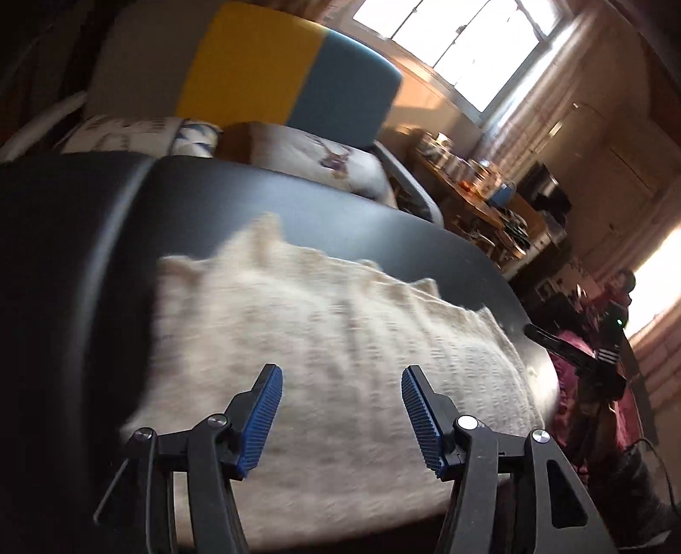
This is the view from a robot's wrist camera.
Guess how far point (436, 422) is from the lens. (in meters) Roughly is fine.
0.08 meters
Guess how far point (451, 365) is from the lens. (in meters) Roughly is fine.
0.24 meters
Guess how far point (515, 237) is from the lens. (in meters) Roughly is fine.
1.53 meters
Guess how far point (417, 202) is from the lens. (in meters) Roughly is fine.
0.79 meters
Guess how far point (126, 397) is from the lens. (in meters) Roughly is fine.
0.12 meters
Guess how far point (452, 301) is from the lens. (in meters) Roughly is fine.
0.42 meters
